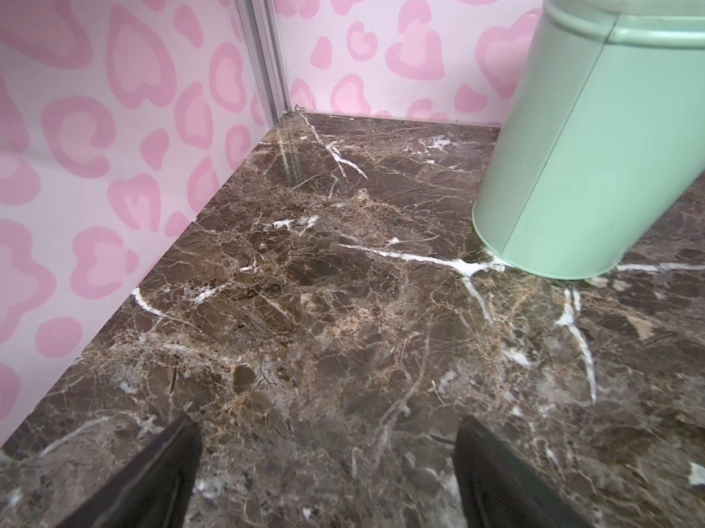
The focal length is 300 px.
Question: Camera distance of pixel (392, 46)?
Answer: 0.355 m

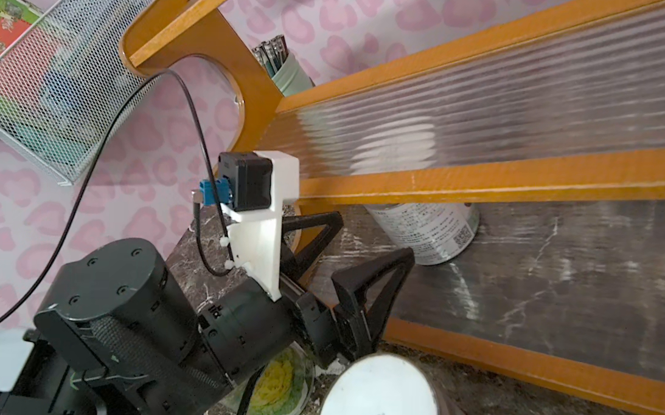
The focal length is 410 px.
Question: Camera distance of pixel (32, 411)?
Answer: 0.236 m

